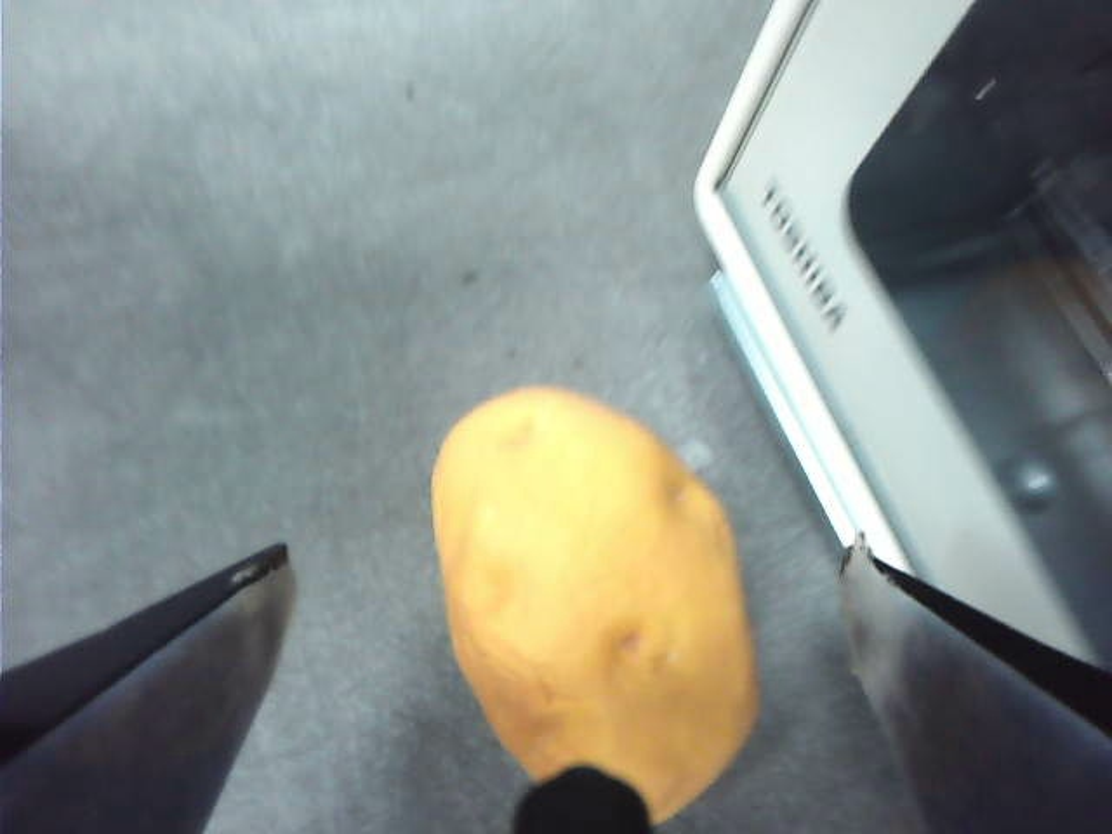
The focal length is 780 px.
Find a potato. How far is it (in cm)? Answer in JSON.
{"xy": [593, 593], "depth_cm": 13.9}
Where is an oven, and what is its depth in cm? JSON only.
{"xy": [819, 226], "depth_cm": 17.3}
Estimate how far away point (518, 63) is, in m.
0.26
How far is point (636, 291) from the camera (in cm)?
23.3
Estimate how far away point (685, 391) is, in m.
0.22
